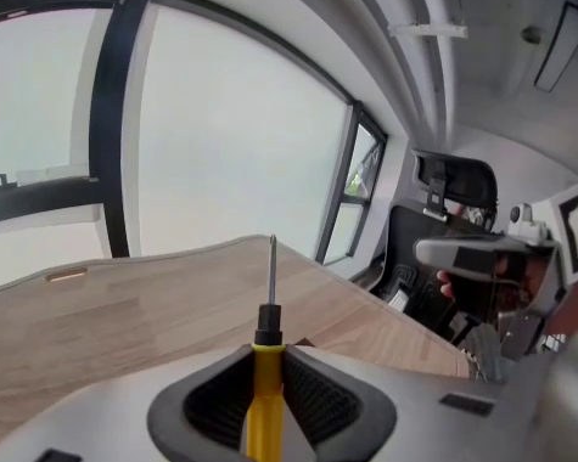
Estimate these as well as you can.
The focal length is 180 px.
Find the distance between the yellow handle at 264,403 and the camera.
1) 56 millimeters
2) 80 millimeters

2)

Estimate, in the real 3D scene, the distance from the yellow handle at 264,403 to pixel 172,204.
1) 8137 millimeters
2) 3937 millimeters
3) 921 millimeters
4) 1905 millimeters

3)

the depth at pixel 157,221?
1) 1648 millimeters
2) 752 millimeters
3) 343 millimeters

2)

